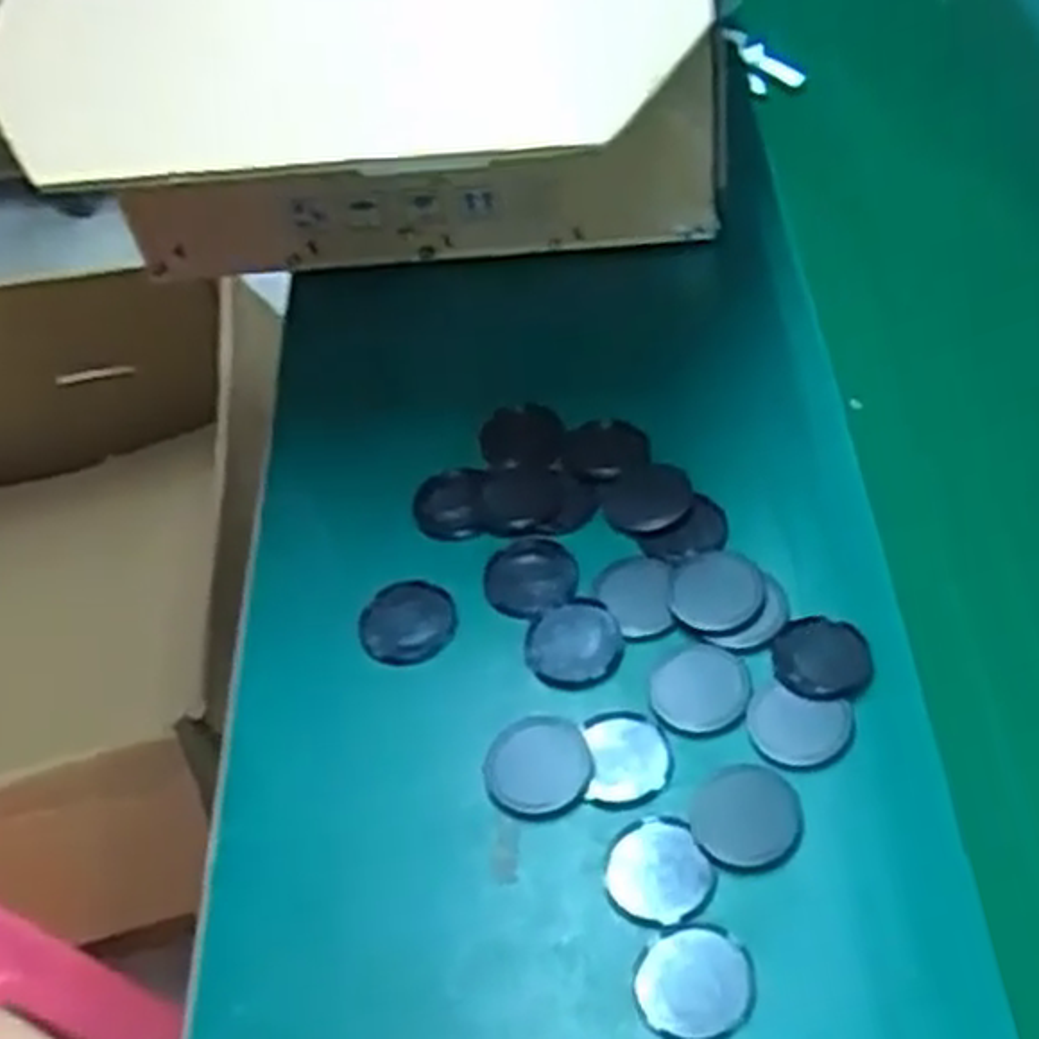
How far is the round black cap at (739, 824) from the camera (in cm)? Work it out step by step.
Opposite edges: (688, 818), (803, 818)
Actual size ≈ 5.4 cm
Size in pixels = 803 - 688 = 115 px
Focal length ≈ 1250 px
Depth = focal length × actual size / size in pixels = 1250 × 5.4 / 115 = 58.7 cm
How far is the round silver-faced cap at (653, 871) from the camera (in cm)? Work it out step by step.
Opposite edges: (603, 871), (716, 871)
Actual size ≈ 5.1 cm
Size in pixels = 716 - 603 = 113 px
Depth = focal length × actual size / size in pixels = 1250 × 5.1 / 113 = 56.4 cm
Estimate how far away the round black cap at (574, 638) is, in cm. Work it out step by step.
Opposite edges: (524, 644), (625, 644)
Actual size ≈ 5.2 cm
Size in pixels = 625 - 524 = 101 px
Depth = focal length × actual size / size in pixels = 1250 × 5.2 / 101 = 64.4 cm
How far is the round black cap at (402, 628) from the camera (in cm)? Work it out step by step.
Opposite edges: (357, 622), (458, 622)
Actual size ≈ 5.3 cm
Size in pixels = 458 - 357 = 101 px
Depth = focal length × actual size / size in pixels = 1250 × 5.3 / 101 = 65.6 cm
